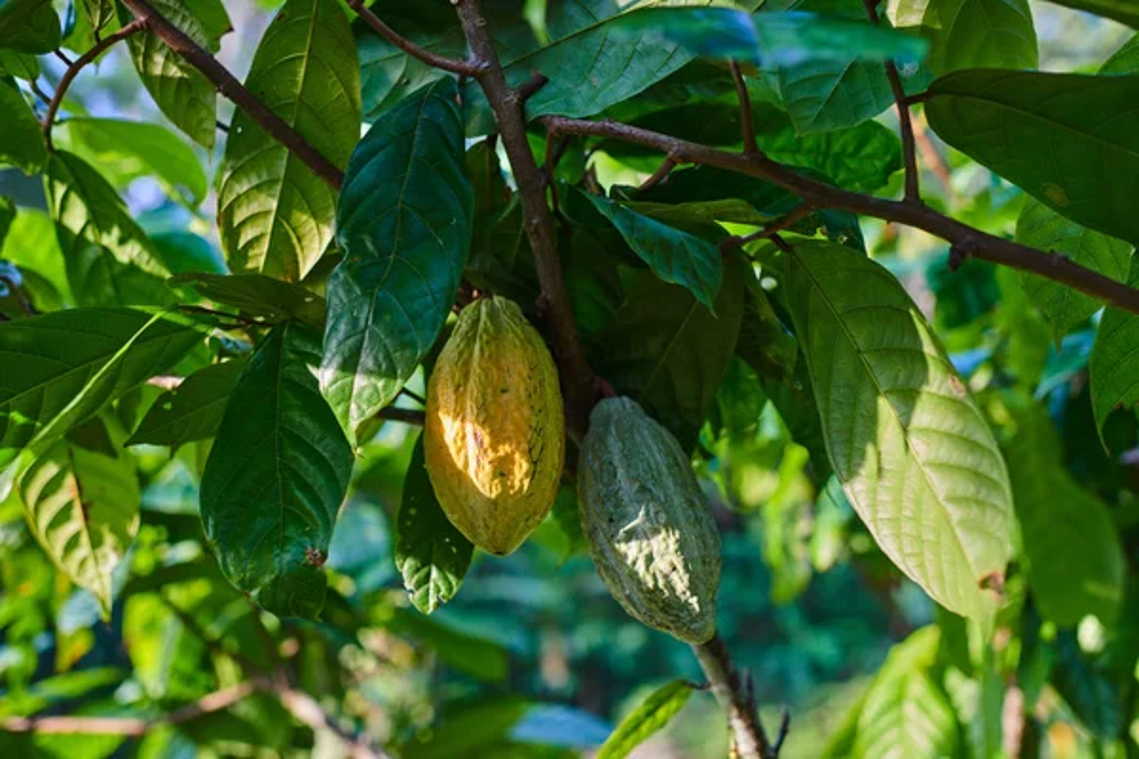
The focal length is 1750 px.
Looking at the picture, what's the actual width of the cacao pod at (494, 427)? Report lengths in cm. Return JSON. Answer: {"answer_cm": 8.9}
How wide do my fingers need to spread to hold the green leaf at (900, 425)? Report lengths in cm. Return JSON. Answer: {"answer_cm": 9.6}
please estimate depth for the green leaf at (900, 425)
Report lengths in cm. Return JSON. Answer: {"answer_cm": 111.5}
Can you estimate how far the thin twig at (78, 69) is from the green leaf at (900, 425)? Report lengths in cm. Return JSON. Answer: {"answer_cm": 64.8}
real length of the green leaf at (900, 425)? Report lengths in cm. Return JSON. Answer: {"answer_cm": 25.9}
